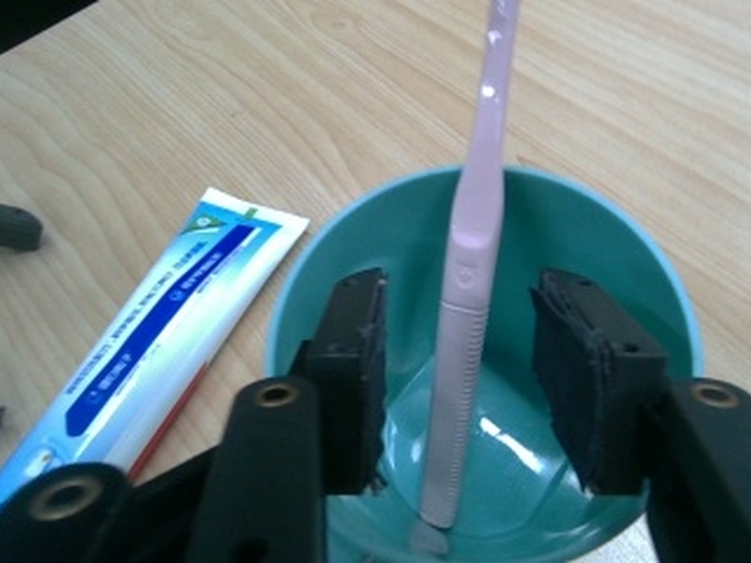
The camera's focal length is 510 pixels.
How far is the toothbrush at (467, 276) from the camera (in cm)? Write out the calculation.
Physical size ≈ 1.1 cm
Edge pixels: (444, 273), (490, 280)
Size in pixels = √((490 - 444)² + (280 - 273)²) = 47 px
Depth = focal length × physical size / size in pixels = 510 × 1.1 / 47 = 11.9 cm
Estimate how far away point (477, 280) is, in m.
0.12
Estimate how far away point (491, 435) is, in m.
0.19
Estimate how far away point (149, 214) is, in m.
0.26
